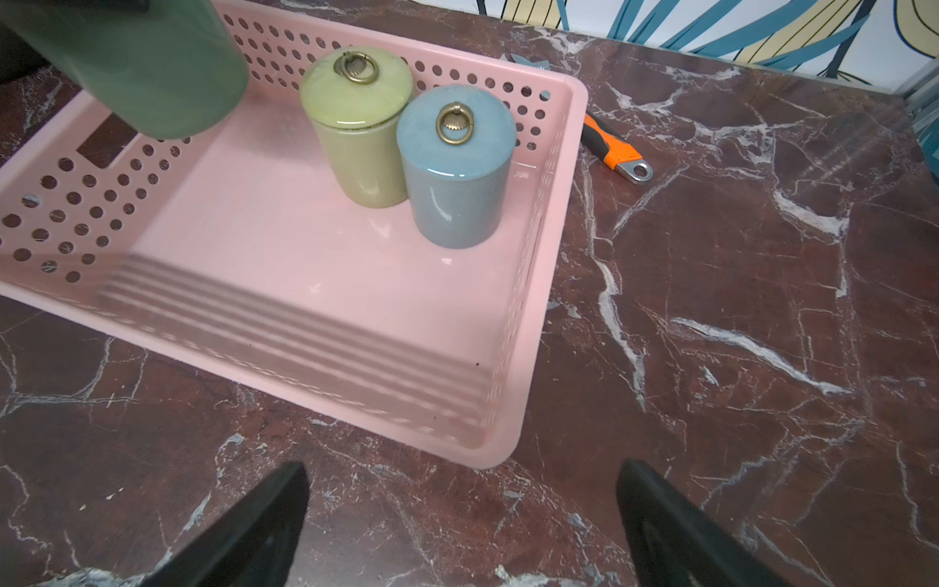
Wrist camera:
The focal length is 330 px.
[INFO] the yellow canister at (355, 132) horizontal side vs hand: Left.
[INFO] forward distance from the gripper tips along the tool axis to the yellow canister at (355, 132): 18.0 centimetres.
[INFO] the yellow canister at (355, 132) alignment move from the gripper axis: 7.4 centimetres to the left; 7.7 centimetres up.
